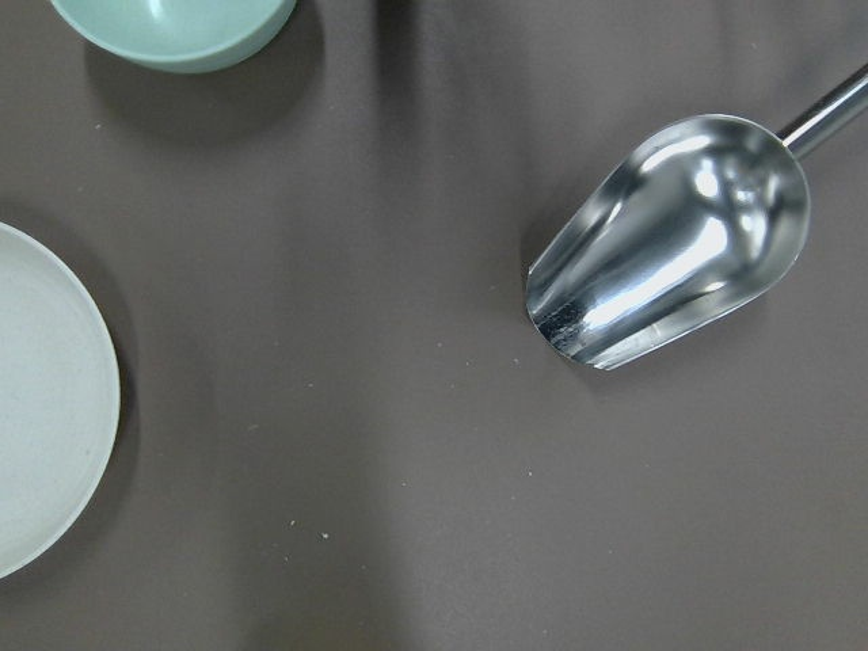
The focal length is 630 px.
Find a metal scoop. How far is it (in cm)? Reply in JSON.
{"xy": [695, 224], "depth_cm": 32.9}
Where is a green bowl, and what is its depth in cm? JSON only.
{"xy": [164, 34], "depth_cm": 34.8}
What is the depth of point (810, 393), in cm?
35.0
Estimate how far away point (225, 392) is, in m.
0.35
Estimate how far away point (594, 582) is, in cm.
34.6
